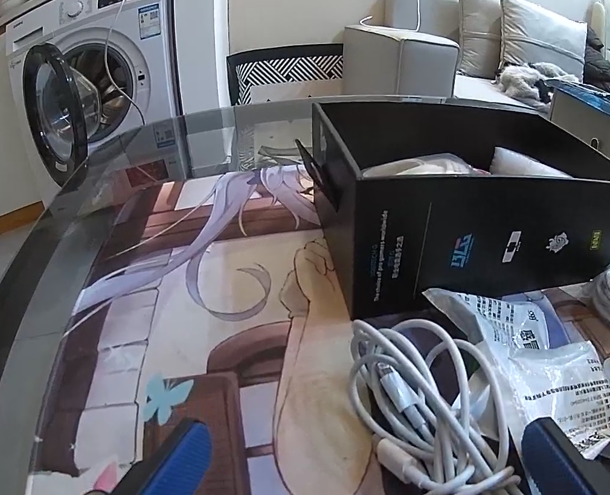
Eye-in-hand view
Operator: Give the depth of the surface at column 160, row 399 relative to the camera. Give it in inches. Reply in plain English.
Robot: The range from the camera to the surface at column 160, row 399 is 5.7 inches.
Operator: Work out how far the surface at column 525, row 277 is from the camera's viewpoint. Give it in inches. Reply in plain English.
Robot: The picture puts the surface at column 525, row 277 at a depth of 6.9 inches.
Operator: Which has the lower depth value, the surface at column 429, row 454 or the surface at column 597, row 322? Reply in plain English.
Robot: Of the surface at column 429, row 454 and the surface at column 597, row 322, nearest the camera position is the surface at column 429, row 454.
Operator: The surface at column 593, row 230 vs the surface at column 343, row 69, which is nearer the lens? Reply in plain English.
Robot: Between the surface at column 593, row 230 and the surface at column 343, row 69, the one closer to the camera is the surface at column 593, row 230.
